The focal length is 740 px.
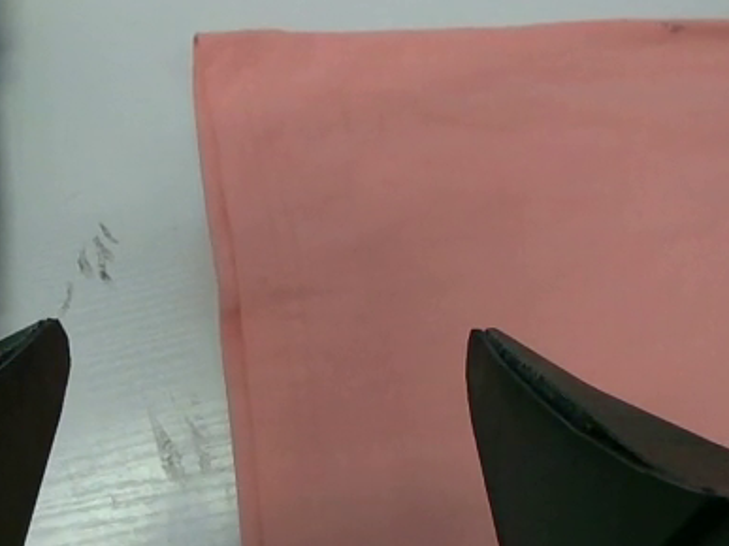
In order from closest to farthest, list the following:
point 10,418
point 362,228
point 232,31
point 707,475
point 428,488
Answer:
point 707,475
point 10,418
point 428,488
point 362,228
point 232,31

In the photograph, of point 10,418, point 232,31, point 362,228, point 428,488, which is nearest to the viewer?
point 10,418

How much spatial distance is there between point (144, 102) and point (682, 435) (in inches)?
11.34

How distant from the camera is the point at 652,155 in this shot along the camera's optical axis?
350 mm

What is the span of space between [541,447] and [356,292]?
20.6 centimetres

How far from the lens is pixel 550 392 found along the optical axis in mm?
109

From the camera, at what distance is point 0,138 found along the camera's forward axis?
313 mm

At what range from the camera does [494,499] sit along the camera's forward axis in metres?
0.135

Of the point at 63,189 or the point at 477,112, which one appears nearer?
the point at 63,189

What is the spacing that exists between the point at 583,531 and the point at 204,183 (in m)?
0.255

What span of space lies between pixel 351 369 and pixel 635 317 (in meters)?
0.123

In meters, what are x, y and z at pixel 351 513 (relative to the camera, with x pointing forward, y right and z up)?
(0.284, -0.006, -0.091)

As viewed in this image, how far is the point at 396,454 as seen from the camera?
29.3 cm

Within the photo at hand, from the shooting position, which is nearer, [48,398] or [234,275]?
[48,398]

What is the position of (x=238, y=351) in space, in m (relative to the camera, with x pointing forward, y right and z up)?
(0.299, -0.052, -0.032)

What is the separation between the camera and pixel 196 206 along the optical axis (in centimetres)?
31.6

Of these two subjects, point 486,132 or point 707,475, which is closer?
point 707,475

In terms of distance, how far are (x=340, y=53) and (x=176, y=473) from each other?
202mm

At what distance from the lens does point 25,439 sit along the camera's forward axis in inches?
4.84

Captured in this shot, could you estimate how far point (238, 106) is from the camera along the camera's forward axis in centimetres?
33.2

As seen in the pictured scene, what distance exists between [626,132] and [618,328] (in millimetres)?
95

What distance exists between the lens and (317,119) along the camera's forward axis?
33.5 centimetres

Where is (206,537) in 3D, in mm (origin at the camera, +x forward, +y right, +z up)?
(276, -60, -100)
